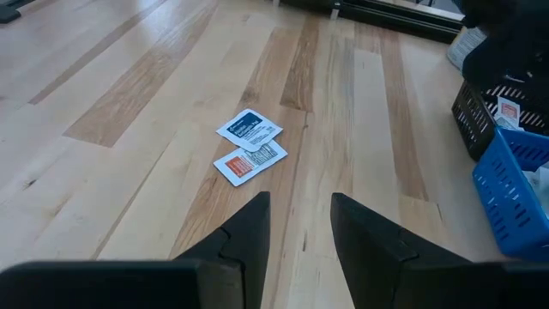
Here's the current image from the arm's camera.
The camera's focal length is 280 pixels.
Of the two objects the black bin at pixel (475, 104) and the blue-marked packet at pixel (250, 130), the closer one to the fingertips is the blue-marked packet.
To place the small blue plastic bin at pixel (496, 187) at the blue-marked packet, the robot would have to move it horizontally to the left in the image.
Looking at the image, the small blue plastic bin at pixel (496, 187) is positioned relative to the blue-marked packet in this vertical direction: down.
